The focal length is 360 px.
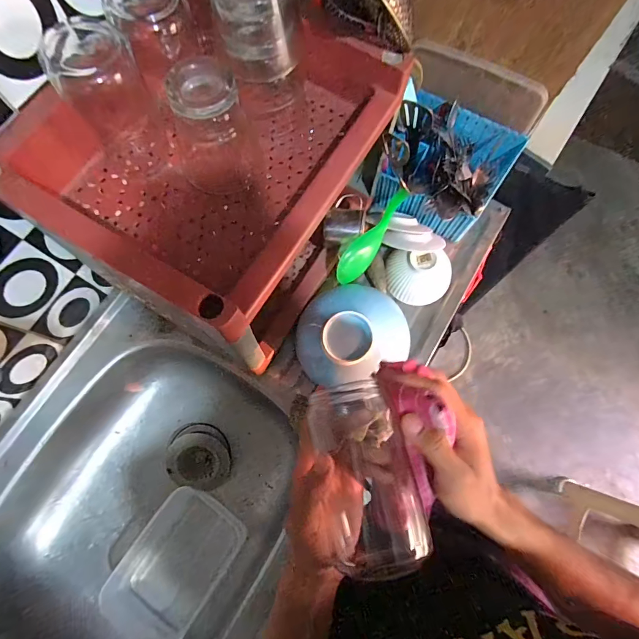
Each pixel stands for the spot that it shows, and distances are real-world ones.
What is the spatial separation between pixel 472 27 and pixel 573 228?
4.095 ft

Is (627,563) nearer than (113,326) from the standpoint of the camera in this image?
No

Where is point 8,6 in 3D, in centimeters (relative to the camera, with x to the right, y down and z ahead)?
(-26.3, -26.3, 31.1)

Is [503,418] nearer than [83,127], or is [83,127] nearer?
[83,127]

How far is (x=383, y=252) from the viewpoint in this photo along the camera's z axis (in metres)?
0.62

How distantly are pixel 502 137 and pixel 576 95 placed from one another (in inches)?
10.84

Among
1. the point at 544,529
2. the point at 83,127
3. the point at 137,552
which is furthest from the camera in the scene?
the point at 137,552

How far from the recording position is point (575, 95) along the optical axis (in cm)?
65.1

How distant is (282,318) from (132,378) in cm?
28.8

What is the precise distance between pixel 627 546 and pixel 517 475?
1.361 feet

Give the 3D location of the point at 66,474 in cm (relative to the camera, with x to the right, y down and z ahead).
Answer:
(-41.8, 25.6, 58.7)

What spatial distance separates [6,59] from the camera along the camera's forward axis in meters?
0.33

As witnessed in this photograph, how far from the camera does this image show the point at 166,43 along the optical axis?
1.127 ft

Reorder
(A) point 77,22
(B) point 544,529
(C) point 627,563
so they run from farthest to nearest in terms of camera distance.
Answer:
1. (C) point 627,563
2. (A) point 77,22
3. (B) point 544,529

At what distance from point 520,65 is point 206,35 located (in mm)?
369

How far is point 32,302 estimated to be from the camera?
471 millimetres

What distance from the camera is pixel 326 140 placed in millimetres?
439

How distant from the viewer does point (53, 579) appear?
553 mm

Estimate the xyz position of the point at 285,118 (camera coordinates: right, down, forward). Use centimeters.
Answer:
(-4.2, -24.3, 45.0)

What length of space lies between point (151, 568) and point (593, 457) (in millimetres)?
1465

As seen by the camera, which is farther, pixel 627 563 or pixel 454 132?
pixel 627 563

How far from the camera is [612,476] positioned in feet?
4.26

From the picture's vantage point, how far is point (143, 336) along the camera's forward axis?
0.59 metres
